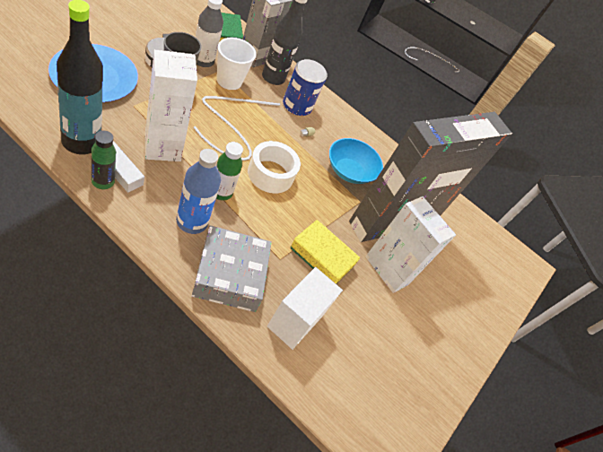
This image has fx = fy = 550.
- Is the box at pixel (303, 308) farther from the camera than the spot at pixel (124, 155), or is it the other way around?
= spot at pixel (124, 155)
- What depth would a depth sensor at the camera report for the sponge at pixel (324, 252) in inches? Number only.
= 40.7
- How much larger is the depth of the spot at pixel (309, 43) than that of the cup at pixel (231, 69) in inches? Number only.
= 62.1
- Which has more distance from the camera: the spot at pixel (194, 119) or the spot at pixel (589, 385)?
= spot at pixel (589, 385)
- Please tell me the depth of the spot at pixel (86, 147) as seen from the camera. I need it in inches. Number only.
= 40.3
